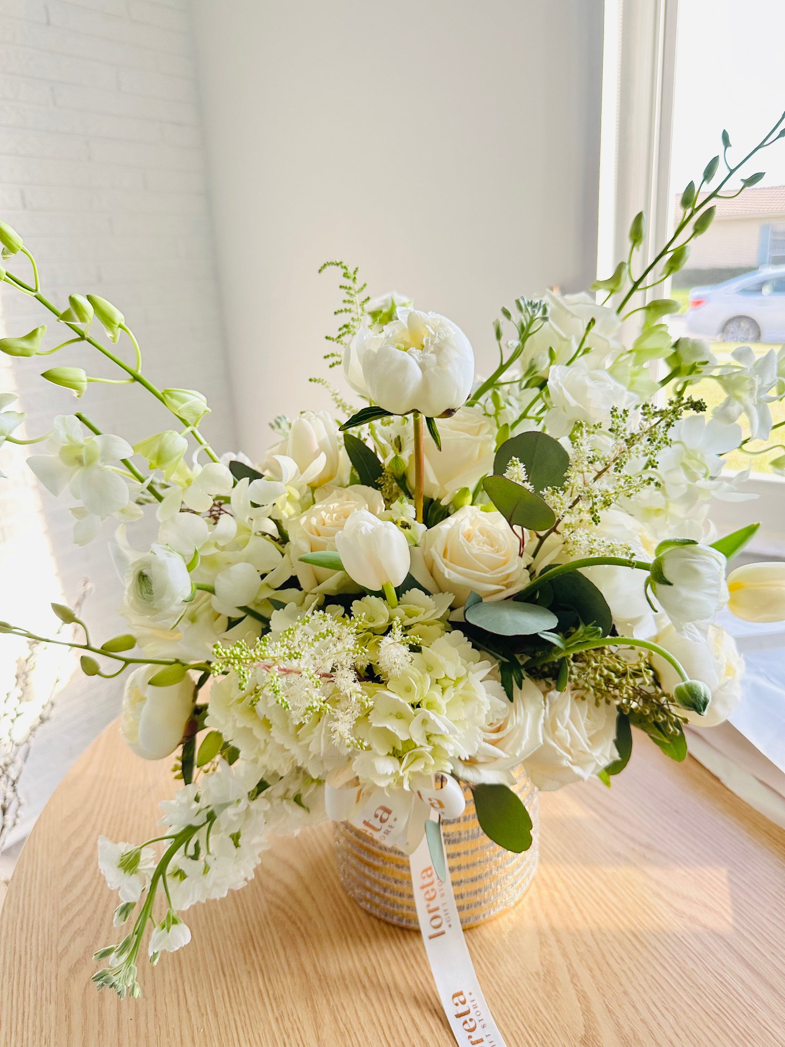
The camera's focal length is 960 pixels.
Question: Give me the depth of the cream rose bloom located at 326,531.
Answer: In this image, the depth of the cream rose bloom located at 326,531 is roughly 603 mm.

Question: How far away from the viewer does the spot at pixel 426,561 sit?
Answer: The distance between the lens and the spot at pixel 426,561 is 615 mm.

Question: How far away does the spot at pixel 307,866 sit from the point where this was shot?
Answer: The distance from the camera to the spot at pixel 307,866 is 779 mm.

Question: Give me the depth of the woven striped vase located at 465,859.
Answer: Looking through the camera, the woven striped vase located at 465,859 is about 670 mm away.

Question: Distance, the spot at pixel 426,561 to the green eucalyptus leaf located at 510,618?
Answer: The estimated distance from the green eucalyptus leaf located at 510,618 to the spot at pixel 426,561 is 81 mm.

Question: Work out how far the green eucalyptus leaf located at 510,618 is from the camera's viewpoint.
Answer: The distance between the lens and the green eucalyptus leaf located at 510,618 is 556 mm.

